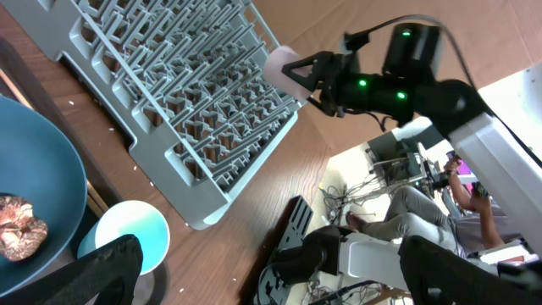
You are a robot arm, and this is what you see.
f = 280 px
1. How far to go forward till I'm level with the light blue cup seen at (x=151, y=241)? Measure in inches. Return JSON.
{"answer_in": 7}
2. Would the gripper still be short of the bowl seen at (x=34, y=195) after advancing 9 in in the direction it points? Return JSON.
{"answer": false}
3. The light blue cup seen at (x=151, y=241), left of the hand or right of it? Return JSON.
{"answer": "left"}
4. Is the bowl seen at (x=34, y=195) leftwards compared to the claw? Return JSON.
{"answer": true}
